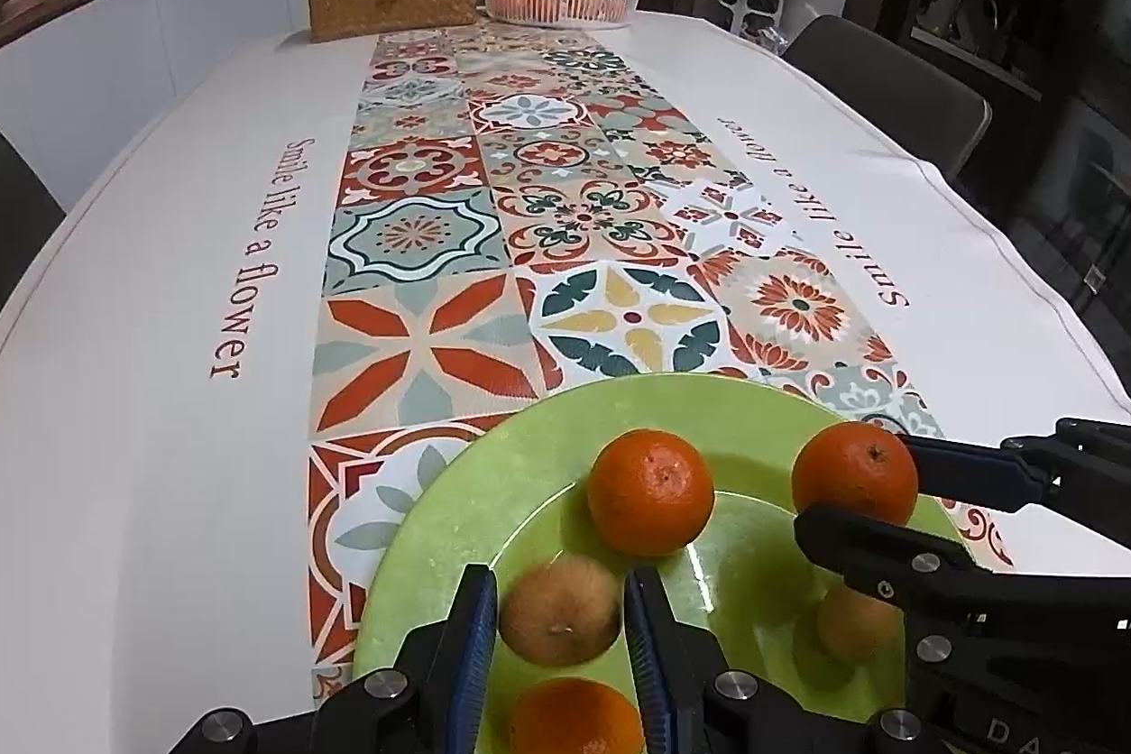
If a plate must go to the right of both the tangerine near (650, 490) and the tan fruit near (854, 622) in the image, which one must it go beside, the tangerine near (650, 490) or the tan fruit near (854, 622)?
The tan fruit

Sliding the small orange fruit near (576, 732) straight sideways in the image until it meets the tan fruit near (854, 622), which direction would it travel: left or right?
Right

